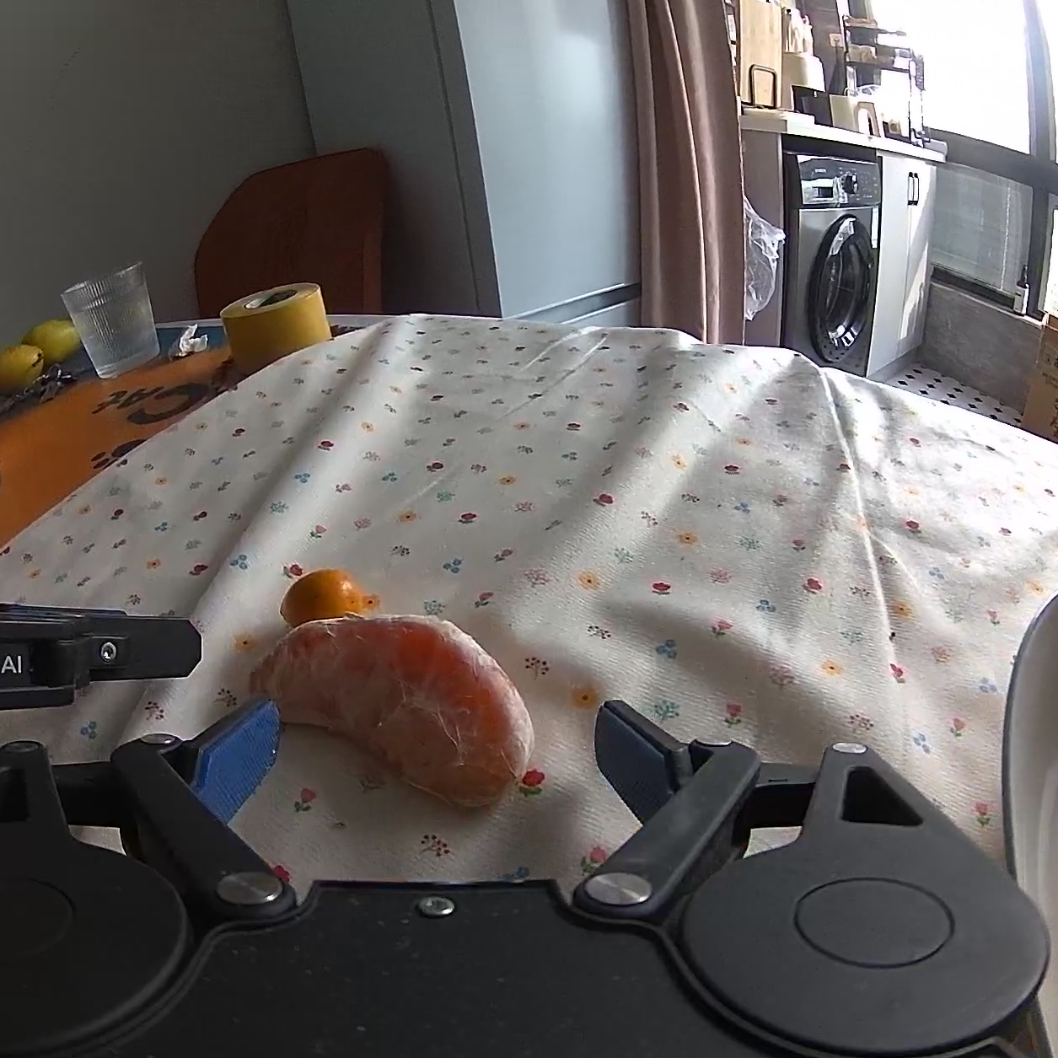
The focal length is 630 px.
To stretch a string straight from the camera to one object, which needs the shorter string, the yellow tape roll or the peeled pomelo wedge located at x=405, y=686?

the peeled pomelo wedge

Would the yellow tape roll be cut away before the middle if you cropped the photo bit by bit from its right side?

no

Which way should the yellow tape roll slide to reach the nearer side edge of the photo, left or right?

left

